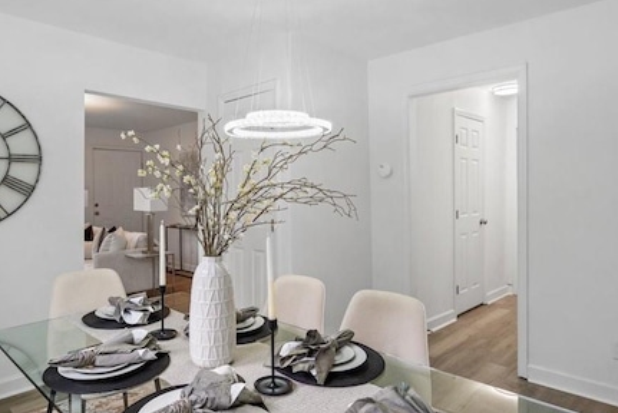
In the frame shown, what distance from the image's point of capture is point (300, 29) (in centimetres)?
301

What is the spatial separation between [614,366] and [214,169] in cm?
282

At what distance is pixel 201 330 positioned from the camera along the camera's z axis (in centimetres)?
137

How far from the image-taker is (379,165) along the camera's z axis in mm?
3784

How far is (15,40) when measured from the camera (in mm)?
2589

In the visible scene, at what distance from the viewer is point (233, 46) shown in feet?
10.8

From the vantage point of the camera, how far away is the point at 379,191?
3.81m

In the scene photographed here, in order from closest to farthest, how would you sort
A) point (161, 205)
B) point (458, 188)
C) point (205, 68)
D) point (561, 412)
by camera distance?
point (561, 412)
point (205, 68)
point (458, 188)
point (161, 205)

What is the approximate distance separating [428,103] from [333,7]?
1.56 meters

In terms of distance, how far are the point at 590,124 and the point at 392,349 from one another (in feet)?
6.70

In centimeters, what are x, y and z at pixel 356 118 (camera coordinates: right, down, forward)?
(39, -76, 371)

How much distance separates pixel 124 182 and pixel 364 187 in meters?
5.35

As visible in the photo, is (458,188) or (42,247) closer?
(42,247)

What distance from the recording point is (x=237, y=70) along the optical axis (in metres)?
3.49

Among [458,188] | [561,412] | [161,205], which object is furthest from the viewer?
[161,205]

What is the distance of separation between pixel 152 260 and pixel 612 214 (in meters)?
4.71

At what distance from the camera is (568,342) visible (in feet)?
9.72

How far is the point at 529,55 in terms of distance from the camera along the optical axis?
3.01 metres

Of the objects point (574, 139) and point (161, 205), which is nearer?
point (574, 139)

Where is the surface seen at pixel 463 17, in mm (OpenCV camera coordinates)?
(1030, -1273, 2934)

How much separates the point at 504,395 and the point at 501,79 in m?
2.47

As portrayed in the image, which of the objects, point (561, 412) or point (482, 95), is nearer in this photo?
point (561, 412)

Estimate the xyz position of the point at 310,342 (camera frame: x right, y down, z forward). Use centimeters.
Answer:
(0, 47, 150)
